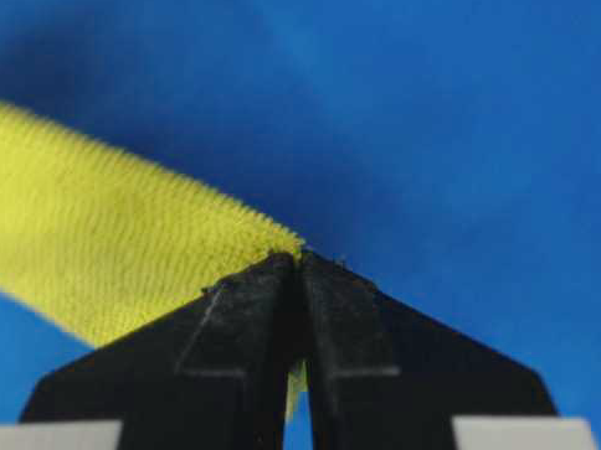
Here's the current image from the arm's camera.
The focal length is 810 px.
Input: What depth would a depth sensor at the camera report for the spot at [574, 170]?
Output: 12.4 in.
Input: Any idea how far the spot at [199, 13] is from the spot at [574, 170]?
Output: 6.4 in.
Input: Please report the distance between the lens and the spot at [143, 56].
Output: 12.9 in.
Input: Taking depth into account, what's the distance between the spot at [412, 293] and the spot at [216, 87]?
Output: 4.5 in.
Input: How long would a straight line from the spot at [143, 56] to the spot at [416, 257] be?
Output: 5.4 in.
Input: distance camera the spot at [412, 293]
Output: 12.0 in.
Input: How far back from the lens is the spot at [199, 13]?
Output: 13.1 in.
